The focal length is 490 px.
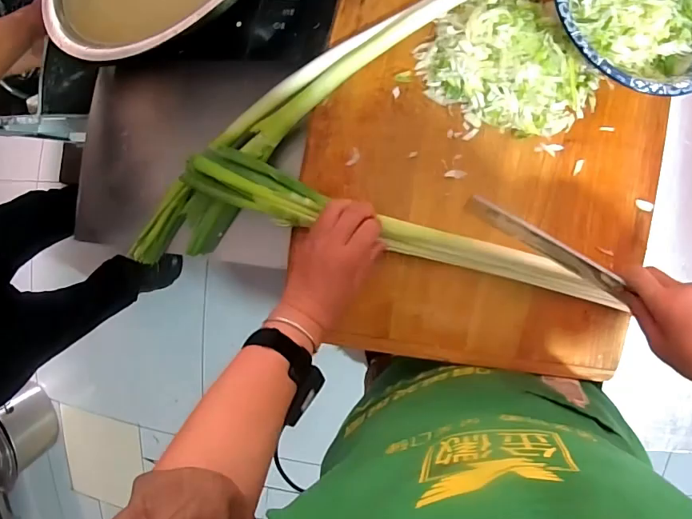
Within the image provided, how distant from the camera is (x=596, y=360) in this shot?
0.55 meters

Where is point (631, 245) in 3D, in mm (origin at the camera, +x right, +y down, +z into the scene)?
(342, -24, 525)

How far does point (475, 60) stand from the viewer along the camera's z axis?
51.3cm

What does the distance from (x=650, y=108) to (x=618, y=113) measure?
4.4cm

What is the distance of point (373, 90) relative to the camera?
1.855 ft

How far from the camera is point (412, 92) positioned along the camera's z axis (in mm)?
556

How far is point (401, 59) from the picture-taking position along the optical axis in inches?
21.86

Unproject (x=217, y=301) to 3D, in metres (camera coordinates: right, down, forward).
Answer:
(-0.396, 0.115, 1.464)

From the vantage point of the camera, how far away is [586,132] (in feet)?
1.73

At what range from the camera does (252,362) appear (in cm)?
42.9

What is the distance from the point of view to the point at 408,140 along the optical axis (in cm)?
56.4

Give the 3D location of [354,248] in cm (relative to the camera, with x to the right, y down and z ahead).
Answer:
(0.9, -1.1, 50.5)

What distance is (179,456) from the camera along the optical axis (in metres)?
0.36
